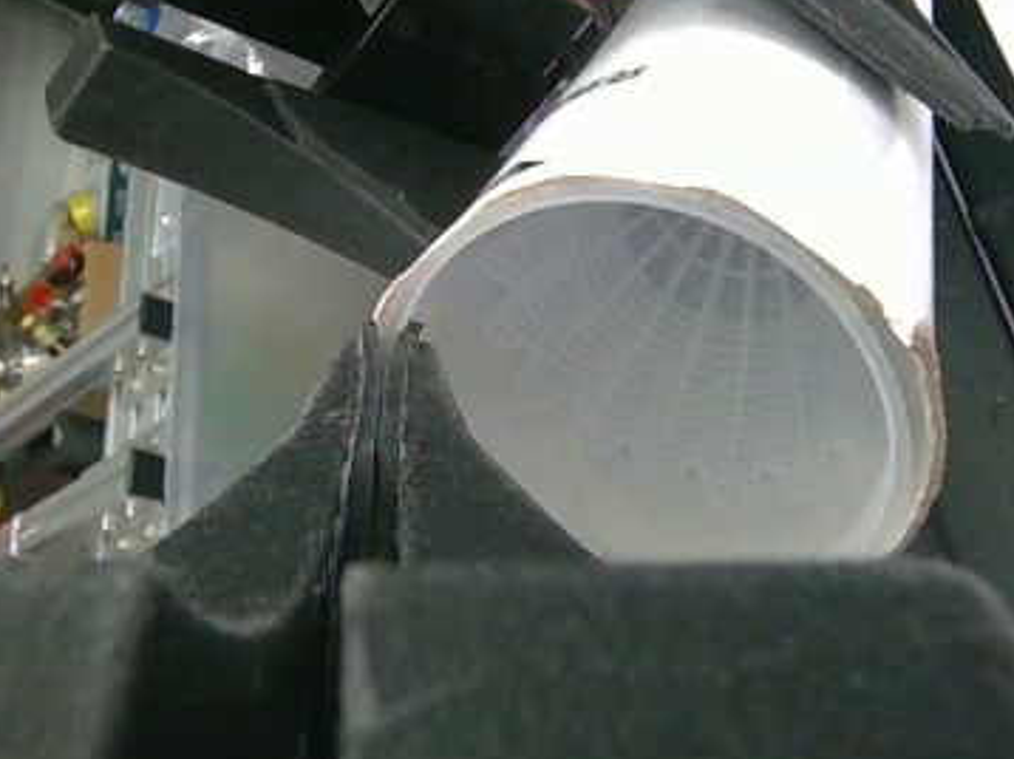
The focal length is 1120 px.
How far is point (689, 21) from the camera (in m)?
0.17
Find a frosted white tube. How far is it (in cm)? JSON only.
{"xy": [678, 310], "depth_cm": 17.6}
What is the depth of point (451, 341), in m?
0.16
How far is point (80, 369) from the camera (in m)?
0.81
